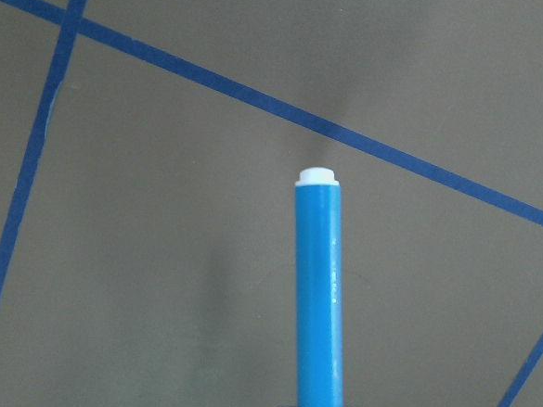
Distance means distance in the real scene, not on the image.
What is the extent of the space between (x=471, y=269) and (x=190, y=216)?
0.695 feet

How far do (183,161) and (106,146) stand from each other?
5.1 centimetres

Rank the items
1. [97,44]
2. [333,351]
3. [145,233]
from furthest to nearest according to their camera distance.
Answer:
[145,233] → [97,44] → [333,351]

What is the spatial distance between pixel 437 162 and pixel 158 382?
0.268m

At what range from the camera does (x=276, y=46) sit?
27.2 centimetres

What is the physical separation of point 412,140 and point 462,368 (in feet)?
0.634

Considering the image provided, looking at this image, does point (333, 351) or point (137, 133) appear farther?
point (137, 133)

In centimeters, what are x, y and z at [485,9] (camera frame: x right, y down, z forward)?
(13.7, -12.4, 26.9)

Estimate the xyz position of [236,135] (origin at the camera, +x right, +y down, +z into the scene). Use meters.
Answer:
(-0.024, -0.045, 0.287)

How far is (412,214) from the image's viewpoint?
306 millimetres

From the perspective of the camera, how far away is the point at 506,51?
27.7 cm

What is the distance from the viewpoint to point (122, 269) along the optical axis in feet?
1.018

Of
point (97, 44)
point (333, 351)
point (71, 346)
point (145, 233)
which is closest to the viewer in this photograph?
point (333, 351)

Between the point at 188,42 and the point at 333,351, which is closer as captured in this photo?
the point at 333,351

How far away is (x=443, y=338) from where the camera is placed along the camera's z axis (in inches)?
13.19

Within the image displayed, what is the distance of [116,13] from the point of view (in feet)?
0.868

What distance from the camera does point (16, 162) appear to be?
287 mm

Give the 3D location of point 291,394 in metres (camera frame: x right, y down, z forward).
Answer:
(0.016, 0.153, 0.344)

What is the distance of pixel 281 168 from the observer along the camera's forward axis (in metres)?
0.294

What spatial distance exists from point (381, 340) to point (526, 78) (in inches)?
8.49

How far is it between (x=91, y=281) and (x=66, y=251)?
27mm

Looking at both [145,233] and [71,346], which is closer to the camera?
[145,233]

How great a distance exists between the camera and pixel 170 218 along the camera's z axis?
30.1 centimetres
